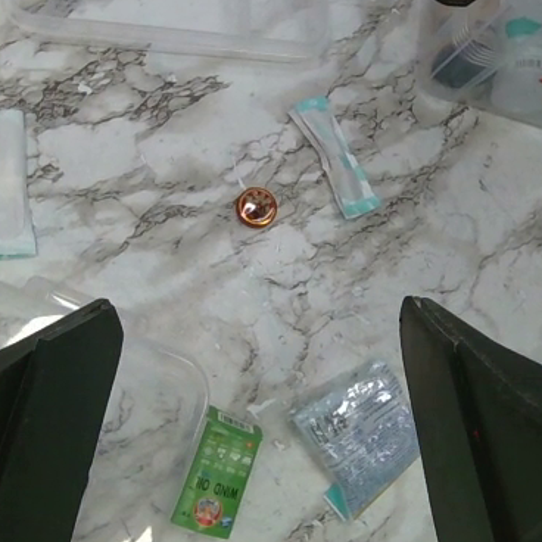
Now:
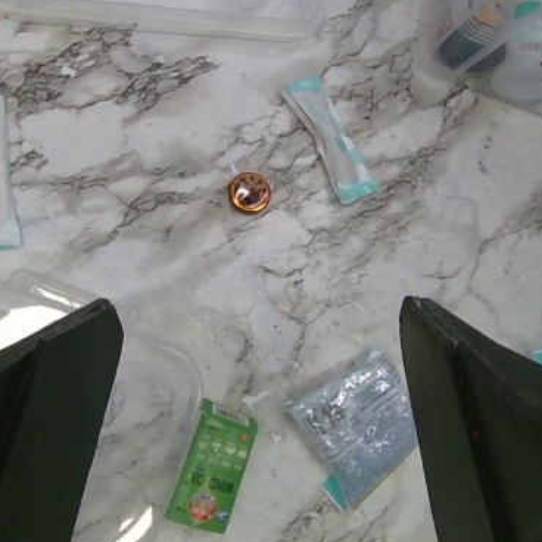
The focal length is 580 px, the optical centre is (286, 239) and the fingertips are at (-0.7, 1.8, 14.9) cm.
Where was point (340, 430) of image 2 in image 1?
[342, 439]
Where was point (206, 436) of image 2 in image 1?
[212, 442]
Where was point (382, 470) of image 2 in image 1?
[383, 480]
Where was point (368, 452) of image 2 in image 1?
[370, 462]
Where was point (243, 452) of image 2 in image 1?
[247, 459]
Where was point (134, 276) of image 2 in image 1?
[144, 285]
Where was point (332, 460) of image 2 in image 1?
[334, 468]
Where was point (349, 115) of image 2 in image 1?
[353, 134]
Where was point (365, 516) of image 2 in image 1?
[367, 525]
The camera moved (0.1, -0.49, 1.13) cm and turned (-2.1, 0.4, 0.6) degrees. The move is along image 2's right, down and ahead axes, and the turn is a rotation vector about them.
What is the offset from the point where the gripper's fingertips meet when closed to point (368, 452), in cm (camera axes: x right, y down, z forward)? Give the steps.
Match in image 1: (370, 462)
Lens distortion: small
Corrected for the turn = (370, 462) rotated by (2.1, -0.4, -0.6) degrees = (367, 437)
Disparity in y = 437 - 452 = -15 px
Pixels from centre = 437 - 239 = 198 px
Depth = (focal length × move down - pixels from centre × move ahead) / disparity = (580 × (-0.49) - 198 × 1.13) / (-15) = (-284.2 - 223.74) / (-15) = -507.94 / (-15) = 33.9 cm
Right of the camera ≈ 4.8 cm
Down from the camera ≈ 12.6 cm
From the fingertips = (right, down, depth) - fingertips = (4.8, 12.6, 33.9) - (-0.7, 1.8, 14.9) = (5.5, 10.8, 19.0) cm
Between the fingers? no
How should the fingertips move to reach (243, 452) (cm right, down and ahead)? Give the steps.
Match in image 1: (247, 459)
Lens distortion: small
Corrected for the turn = (247, 459) rotated by (2.1, -0.4, -0.6) degrees = (246, 436)
Disparity in y = 436 - 452 = -16 px
Pixels from centre = 436 - 239 = 197 px
Depth = (focal length × move down - pixels from centre × move ahead) / disparity = (580 × (-0.49) - 197 × 1.13) / (-16) = (-284.2 - 222.61) / (-16) = -506.81 / (-16) = 31.7 cm
Right of the camera ≈ -2.4 cm
Down from the camera ≈ 11.8 cm
From the fingertips = (right, down, depth) - fingertips = (-2.4, 11.8, 31.7) - (-0.7, 1.8, 14.9) = (-1.7, 10.0, 16.8) cm
Between the fingers? no
